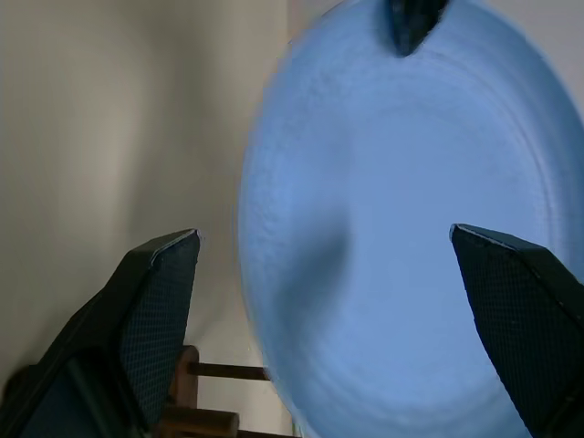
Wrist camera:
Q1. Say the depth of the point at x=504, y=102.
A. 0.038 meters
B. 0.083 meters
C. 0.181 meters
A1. C

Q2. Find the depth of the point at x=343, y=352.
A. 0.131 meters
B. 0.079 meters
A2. A

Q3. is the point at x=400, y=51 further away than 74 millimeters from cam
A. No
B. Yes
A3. B

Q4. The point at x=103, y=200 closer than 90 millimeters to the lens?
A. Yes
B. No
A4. B

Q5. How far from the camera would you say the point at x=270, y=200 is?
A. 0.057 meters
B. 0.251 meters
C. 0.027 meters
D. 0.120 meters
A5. D

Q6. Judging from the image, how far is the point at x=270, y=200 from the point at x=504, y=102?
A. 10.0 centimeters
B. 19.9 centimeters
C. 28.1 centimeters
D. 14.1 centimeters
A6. D

